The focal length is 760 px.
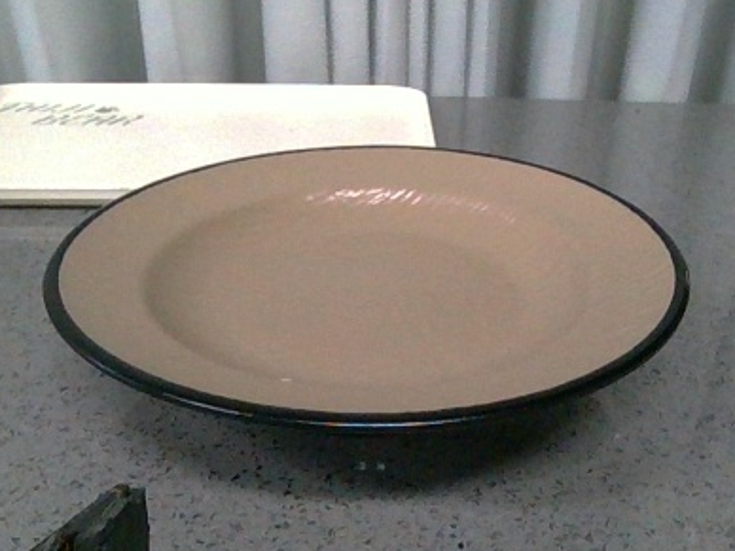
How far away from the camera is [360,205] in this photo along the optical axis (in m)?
0.36

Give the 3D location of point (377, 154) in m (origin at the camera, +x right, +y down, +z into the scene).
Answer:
(0.005, -0.058, 0.373)

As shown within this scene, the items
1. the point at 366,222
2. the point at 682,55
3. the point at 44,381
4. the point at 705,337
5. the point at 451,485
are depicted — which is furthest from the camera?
the point at 682,55

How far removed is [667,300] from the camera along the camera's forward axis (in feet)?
0.80

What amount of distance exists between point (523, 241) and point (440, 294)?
4.5cm

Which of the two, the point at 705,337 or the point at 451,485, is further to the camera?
the point at 705,337

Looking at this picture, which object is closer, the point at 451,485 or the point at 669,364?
the point at 451,485

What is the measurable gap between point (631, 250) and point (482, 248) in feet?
0.22

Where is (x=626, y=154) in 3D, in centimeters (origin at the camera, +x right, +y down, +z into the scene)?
(18.9, -8.8, 55.6)

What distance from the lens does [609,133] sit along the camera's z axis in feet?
1.99

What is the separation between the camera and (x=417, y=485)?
0.758ft

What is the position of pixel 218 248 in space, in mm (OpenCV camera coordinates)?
(-63, -11, 322)

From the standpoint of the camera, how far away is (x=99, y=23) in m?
0.73

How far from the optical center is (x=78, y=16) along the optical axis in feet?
2.36

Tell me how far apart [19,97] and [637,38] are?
0.55m

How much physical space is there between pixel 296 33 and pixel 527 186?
0.42 meters

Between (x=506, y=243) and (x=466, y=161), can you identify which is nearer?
(x=506, y=243)

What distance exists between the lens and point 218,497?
22.7cm

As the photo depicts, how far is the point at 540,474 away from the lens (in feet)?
0.77

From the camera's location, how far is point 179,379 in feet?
0.66

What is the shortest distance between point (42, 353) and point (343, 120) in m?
0.37

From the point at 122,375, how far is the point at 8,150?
418 millimetres

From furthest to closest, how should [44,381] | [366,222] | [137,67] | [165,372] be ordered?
[137,67] → [366,222] → [44,381] → [165,372]
